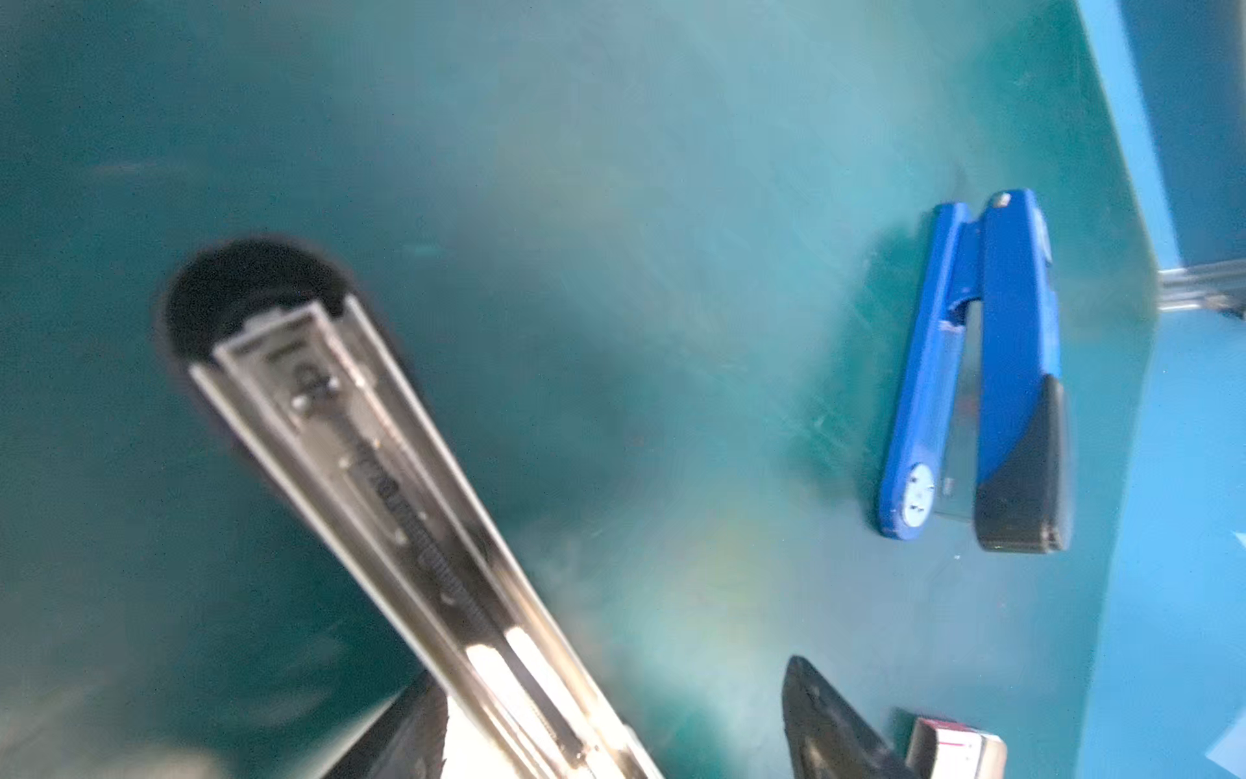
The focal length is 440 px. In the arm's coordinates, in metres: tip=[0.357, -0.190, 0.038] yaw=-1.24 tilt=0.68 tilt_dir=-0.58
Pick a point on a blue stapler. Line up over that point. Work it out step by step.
Blue stapler: at (988, 255)
Where the gripper would land: (560, 630)
Offset right in the image ≈ 0.196 m
Offset up in the image ≈ 0.115 m
Image right, in the arm's axes = (cos(yaw), sin(yaw)) = (cos(-1.24), sin(-1.24)) = (0.325, -0.946)
Image up, in the arm's axes = (-sin(yaw), cos(yaw)) = (0.946, 0.325)
Move = offset right * image right + offset up * image up = 0.196 * (0.325, -0.946) + 0.115 * (0.946, 0.325) = (0.172, -0.148) m
Goal = tip + move = (0.357, -0.190) + (0.172, -0.148) = (0.529, -0.338) m
Length of the move = sqrt(0.172^2 + (-0.148)^2) = 0.227 m
Lined up before moving (within 0.02 m)? 0.227 >= 0.02, so no
